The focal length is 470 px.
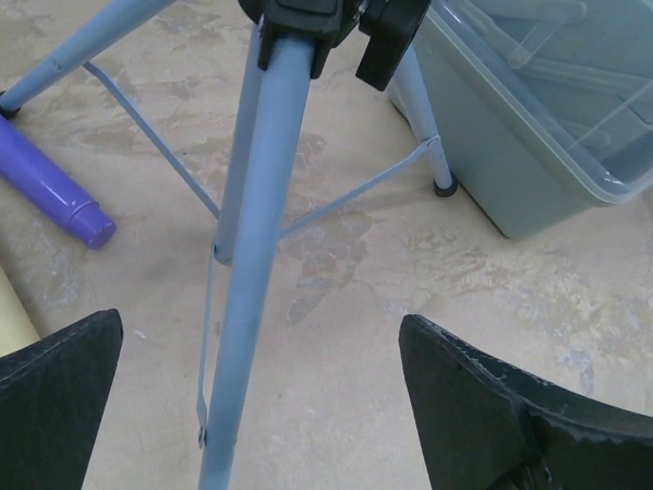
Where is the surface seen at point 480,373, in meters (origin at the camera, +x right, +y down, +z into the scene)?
(0.030, 0.026, 0.096)

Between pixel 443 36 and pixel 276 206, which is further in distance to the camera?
pixel 443 36

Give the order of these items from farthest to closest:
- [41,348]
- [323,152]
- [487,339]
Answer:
[323,152], [487,339], [41,348]

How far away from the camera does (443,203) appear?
1.424ft

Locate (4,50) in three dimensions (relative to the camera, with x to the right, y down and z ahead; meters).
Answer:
(-0.271, -0.164, 0.369)

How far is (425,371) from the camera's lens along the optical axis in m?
0.125

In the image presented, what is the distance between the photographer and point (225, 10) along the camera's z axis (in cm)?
45.6

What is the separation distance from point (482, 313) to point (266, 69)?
326 millimetres

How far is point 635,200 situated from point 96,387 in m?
0.543

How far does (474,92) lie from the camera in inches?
14.39

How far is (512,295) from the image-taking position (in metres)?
0.415

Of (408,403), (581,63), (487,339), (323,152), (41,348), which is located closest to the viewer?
(41,348)

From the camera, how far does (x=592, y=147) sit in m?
0.325

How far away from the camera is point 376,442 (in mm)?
333

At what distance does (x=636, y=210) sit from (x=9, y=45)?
60.8 centimetres

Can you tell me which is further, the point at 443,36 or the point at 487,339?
the point at 487,339

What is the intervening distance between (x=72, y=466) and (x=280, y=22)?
117 mm

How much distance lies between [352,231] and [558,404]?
1.036 feet

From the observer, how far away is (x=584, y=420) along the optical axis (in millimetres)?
72

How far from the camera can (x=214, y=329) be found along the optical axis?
33.0cm

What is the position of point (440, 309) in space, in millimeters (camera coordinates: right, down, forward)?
(91, 52, 390)

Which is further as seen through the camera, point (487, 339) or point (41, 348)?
point (487, 339)

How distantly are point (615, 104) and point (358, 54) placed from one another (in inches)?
9.95
